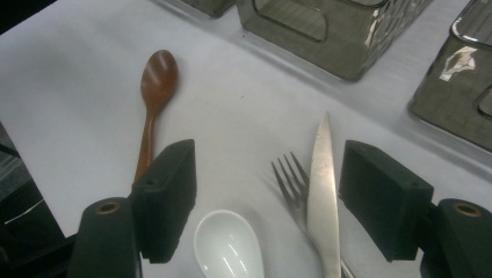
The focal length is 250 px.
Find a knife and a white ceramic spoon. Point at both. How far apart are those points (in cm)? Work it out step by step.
Knife: at (324, 191), depth ≈ 17.7 cm
White ceramic spoon: at (229, 246), depth ≈ 16.8 cm
Difference across the image ≈ 7.5 cm
Depth difference = 17.7 - 16.8 = 0.9 cm
Distance = sqrt(difference across the image^2 + depth difference^2) = sqrt(7.5^2 + 0.9^2) = 7.6 cm
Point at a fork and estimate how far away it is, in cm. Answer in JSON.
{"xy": [290, 178], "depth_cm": 19.7}
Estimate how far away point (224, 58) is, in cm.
27.6
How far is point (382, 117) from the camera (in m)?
0.21
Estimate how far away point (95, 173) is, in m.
0.23
